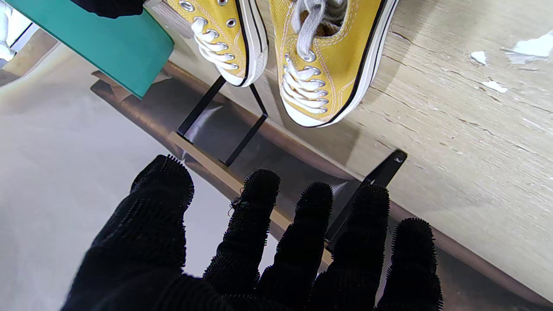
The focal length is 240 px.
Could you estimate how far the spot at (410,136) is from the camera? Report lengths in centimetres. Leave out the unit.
24.7

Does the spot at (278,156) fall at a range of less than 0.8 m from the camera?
Yes.

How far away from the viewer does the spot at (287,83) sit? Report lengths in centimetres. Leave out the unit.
19.7

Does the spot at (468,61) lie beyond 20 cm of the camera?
No.

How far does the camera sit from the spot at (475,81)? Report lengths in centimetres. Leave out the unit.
14.7

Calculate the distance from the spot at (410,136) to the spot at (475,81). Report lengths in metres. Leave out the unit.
0.105

